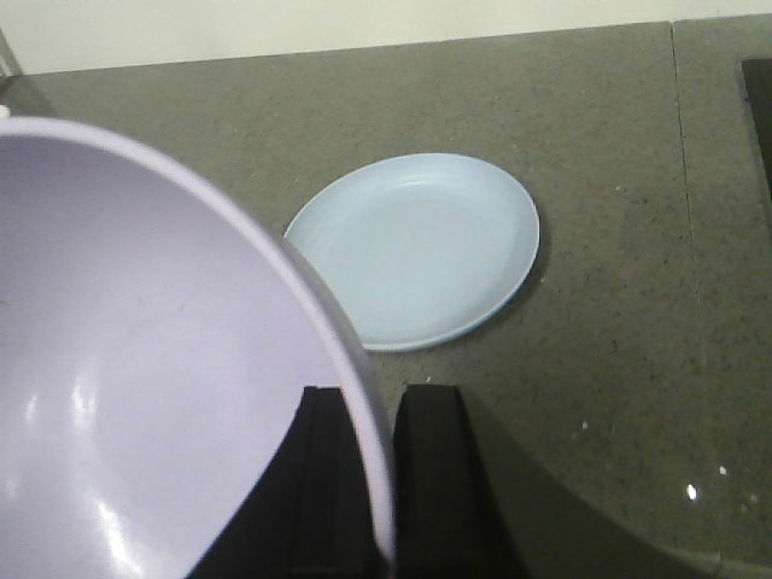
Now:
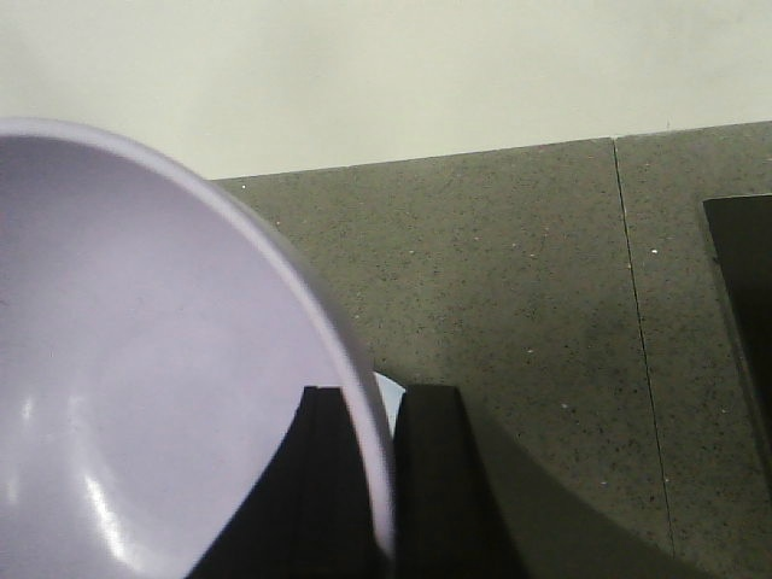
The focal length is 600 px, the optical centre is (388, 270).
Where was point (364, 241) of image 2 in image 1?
[464, 83]
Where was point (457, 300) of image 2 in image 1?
[541, 118]
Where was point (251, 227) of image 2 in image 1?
moved
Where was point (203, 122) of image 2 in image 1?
out of view
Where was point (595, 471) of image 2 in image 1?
[643, 210]
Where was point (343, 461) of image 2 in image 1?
on the gripper
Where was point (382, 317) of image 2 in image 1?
[480, 129]
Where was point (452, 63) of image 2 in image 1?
out of view
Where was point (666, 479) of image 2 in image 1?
[696, 213]
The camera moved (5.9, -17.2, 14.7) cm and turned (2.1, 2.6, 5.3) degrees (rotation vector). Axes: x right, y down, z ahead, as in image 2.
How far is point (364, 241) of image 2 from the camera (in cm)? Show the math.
Match in image 1: (464, 83)
Lens distortion: small
Without the rotation = (464, 83) rotated by (-2.1, -2.6, -5.3) degrees = (420, 103)
Parallax in y = 103 - 241 = -138 px
Pixels from centre = 103 - 270 = -167 px
Depth = (focal length * move down - pixels from centre * move ahead) / parallax = (600 * (-17.2) - (-167) * 14.7) / (-138) = (-10320 - (-2454.9)) / (-138) = -7865.1 / (-138) = 57.0 cm
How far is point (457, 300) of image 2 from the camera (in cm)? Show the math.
Match in image 1: (541, 118)
Lens distortion: small
Without the rotation = (541, 118) rotated by (-2.1, -2.6, -5.3) degrees = (498, 131)
Parallax in y = 131 - 300 = -169 px
Pixels from centre = 131 - 270 = -139 px
Depth = (focal length * move down - pixels from centre * move ahead) / parallax = (600 * (-17.2) - (-139) * 14.7) / (-169) = (-10320 - (-2043.3)) / (-169) = -8276.7 / (-169) = 49.0 cm
